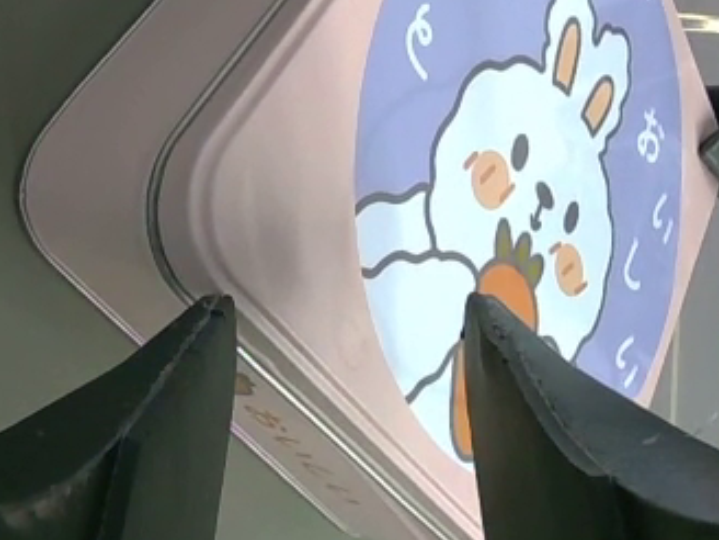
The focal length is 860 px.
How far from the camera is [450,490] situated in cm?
19.8

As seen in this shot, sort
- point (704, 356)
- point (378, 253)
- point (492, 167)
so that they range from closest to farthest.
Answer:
point (378, 253) < point (492, 167) < point (704, 356)

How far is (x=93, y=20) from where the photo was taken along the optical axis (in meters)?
0.184

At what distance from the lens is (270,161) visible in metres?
0.151

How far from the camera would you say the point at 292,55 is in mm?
153

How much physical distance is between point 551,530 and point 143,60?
12.7cm

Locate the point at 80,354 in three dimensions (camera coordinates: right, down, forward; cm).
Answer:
(-6.4, 1.9, 19.5)

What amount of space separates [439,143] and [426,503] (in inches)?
3.13

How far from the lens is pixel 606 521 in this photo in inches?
2.66

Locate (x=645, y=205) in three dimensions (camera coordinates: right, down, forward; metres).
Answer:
(0.087, -0.020, 0.262)

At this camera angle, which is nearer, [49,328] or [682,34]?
[49,328]

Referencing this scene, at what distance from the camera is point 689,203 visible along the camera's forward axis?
0.285 m

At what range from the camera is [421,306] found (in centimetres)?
18.4

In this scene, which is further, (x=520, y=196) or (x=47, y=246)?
(x=520, y=196)

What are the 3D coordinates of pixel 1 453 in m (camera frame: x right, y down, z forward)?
(-0.034, 0.017, 0.081)

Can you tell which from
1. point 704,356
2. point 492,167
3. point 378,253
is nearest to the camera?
point 378,253

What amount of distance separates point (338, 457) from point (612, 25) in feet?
0.465

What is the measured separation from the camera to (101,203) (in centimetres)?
15.7

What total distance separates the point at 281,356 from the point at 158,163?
0.042 metres

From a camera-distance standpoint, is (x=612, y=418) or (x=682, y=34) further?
(x=682, y=34)

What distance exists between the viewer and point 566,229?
22.9 cm

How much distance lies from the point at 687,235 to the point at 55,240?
20.4 centimetres

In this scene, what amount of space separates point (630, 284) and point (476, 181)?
0.086 meters
